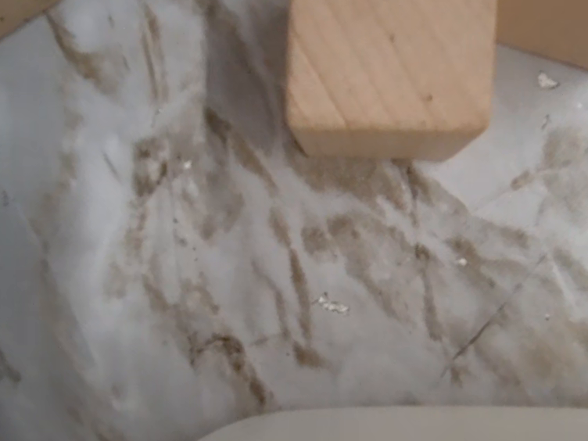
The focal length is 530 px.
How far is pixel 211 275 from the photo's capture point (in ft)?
0.363

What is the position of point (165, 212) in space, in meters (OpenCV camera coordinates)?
(-0.026, -0.001, 0.112)

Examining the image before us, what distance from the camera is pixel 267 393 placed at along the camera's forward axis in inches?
4.28

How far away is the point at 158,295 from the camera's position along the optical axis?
0.367 feet

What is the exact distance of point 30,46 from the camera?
0.115 m

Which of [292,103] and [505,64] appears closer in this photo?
[292,103]

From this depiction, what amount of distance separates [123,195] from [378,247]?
5.4 cm

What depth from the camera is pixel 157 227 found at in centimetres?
11.2

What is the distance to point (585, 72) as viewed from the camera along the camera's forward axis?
10.3cm

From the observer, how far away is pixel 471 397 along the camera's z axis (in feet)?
0.341

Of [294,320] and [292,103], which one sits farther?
[294,320]

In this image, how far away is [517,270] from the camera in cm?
10.4

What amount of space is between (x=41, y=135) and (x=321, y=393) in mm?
76

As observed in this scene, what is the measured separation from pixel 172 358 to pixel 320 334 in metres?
0.032

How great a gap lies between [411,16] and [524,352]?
0.215 ft

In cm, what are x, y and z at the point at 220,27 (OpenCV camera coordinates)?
(-1.4, -3.5, 11.1)

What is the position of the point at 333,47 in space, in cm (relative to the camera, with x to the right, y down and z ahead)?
(0.6, -2.3, 8.0)

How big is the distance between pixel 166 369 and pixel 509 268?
0.074 metres

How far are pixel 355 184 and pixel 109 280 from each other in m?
0.055

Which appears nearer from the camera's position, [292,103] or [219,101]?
[292,103]

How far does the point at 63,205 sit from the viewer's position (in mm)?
114
